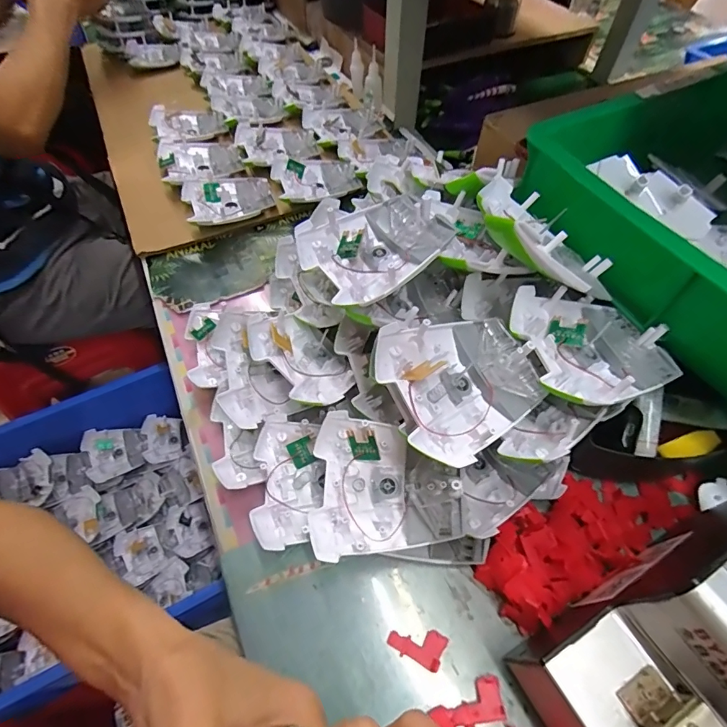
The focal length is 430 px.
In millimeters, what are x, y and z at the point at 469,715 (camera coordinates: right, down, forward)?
(68, 225, 273)

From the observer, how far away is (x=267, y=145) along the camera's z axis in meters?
0.606

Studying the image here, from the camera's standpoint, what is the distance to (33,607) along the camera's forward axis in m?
0.243

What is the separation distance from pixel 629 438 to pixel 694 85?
326 mm

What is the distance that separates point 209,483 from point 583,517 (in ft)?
0.996

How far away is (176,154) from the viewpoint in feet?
1.957

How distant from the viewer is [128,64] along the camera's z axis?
0.782 meters

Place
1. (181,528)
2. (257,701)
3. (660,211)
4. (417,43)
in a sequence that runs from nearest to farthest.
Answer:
1. (257,701)
2. (660,211)
3. (417,43)
4. (181,528)

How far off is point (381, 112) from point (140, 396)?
2.131 feet

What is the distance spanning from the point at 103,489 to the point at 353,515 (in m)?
0.693

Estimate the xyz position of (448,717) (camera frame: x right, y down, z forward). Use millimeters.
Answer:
(55, 227, 273)

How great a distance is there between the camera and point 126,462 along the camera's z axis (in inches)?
32.16

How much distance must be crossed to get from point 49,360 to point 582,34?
1119mm

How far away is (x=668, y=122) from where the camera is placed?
0.405m

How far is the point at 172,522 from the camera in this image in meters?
0.789

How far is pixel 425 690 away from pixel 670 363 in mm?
280

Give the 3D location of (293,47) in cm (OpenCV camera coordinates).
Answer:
(-13.2, -59.4, 80.2)

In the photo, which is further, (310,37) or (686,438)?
(310,37)

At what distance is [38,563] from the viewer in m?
0.256

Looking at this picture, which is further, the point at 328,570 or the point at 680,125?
the point at 680,125

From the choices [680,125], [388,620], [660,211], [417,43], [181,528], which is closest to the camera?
[388,620]

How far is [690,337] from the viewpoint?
1.021 ft

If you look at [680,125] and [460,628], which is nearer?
[460,628]
